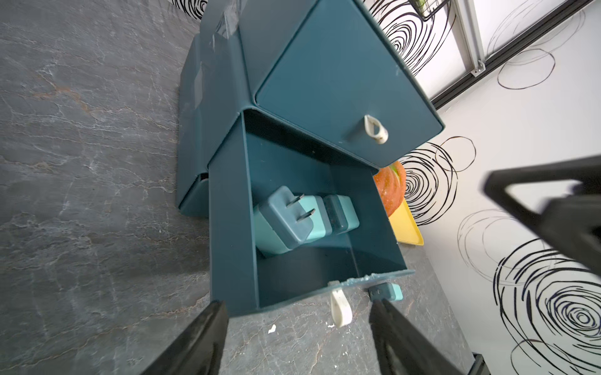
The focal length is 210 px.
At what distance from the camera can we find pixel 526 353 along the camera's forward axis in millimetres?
536

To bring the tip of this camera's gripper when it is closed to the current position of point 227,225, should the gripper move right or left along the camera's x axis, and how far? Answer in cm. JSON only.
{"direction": "left", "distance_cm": 4.4}

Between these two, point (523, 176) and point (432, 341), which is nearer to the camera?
point (523, 176)

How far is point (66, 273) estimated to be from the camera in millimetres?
151

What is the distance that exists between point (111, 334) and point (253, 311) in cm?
13.7

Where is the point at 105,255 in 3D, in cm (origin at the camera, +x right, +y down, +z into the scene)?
(-15.6, 5.0, 17.0)

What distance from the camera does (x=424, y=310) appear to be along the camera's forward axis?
19.46 inches

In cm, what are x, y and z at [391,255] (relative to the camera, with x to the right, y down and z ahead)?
(10.3, 6.8, 23.1)

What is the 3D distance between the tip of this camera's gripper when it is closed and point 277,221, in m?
0.062

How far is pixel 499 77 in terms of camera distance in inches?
26.64

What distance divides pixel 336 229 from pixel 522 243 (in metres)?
0.671

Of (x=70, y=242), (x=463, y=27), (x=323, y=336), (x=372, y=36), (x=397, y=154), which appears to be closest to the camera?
(x=372, y=36)

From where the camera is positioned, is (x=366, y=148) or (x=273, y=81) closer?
(x=273, y=81)

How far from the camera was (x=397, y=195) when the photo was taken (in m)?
0.371

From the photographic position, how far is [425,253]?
680 millimetres

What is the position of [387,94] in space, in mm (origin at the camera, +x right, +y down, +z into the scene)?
(66, -65, 155)

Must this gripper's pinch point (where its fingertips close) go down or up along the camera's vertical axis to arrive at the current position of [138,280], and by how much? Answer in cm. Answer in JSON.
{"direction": "down", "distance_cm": 2.1}

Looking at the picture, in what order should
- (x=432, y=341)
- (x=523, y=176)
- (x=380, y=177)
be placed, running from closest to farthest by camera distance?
(x=523, y=176), (x=380, y=177), (x=432, y=341)

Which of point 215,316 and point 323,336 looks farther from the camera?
point 323,336

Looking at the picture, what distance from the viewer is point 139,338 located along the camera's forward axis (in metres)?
0.161

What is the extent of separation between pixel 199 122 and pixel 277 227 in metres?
0.123

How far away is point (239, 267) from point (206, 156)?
97mm

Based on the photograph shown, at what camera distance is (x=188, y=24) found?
0.390 m

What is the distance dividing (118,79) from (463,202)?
88.8 centimetres

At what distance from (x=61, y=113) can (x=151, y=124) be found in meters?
0.071

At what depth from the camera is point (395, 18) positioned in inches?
21.42

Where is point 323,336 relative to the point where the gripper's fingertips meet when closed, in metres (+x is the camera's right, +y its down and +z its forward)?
(0.033, 0.129, 0.180)
